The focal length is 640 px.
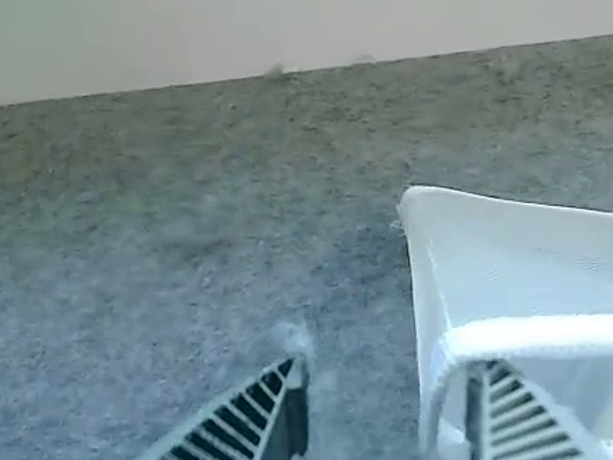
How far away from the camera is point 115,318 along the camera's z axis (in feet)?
1.021

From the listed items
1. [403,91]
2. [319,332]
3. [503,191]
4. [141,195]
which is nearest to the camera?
[319,332]

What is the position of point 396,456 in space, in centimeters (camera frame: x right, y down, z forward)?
(3.4, 8.6, 23.7)

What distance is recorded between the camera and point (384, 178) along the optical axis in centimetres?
37.0

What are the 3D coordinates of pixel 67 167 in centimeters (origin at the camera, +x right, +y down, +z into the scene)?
(-15.2, -4.0, 41.7)

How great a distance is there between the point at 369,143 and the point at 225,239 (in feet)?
0.376

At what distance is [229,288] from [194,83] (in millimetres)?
221

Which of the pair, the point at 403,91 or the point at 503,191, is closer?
the point at 503,191

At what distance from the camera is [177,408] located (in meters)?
0.267

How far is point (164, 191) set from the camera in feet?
1.266

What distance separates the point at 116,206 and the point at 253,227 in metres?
0.088

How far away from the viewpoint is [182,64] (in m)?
0.477

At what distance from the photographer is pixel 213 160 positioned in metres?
0.405

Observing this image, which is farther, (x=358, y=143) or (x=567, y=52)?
(x=567, y=52)

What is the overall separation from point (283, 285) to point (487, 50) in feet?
0.864

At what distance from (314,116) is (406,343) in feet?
0.658

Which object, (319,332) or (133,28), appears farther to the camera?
(133,28)

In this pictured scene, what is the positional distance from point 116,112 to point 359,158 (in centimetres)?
18.8

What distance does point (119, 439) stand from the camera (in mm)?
259

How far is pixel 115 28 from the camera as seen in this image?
0.460 meters

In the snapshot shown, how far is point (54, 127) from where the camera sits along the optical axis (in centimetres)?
45.8

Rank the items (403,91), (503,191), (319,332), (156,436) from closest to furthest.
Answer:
(156,436)
(319,332)
(503,191)
(403,91)

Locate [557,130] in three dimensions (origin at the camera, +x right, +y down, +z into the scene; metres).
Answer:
(0.151, -0.060, 0.385)
